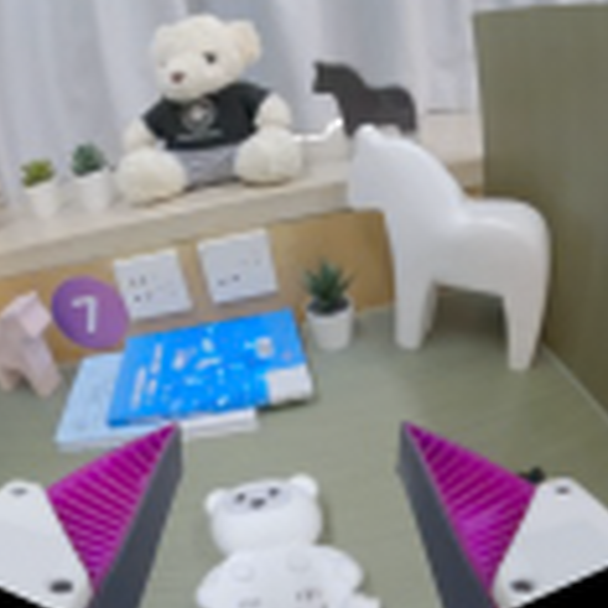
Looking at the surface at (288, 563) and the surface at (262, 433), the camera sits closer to the surface at (288, 563).
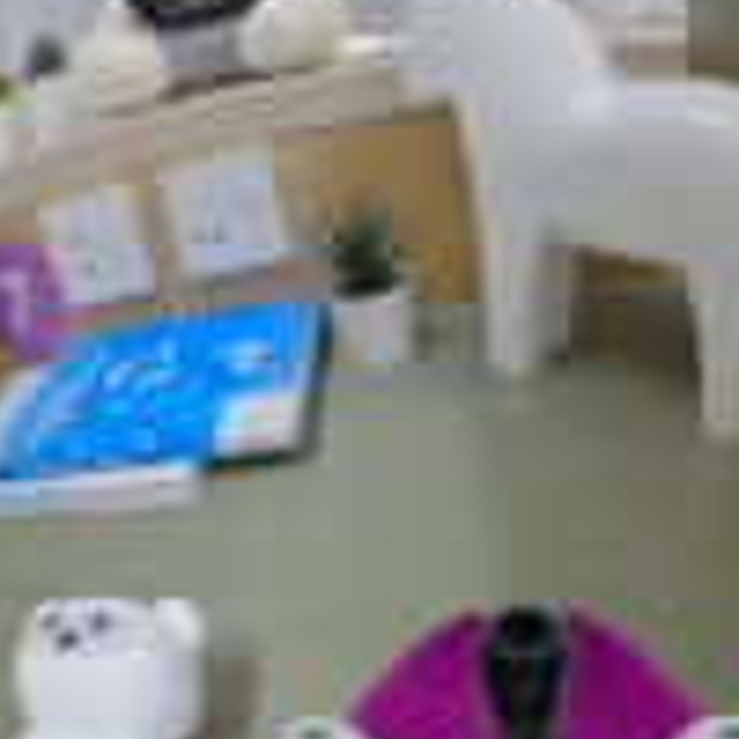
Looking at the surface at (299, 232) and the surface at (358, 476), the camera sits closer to the surface at (358, 476).
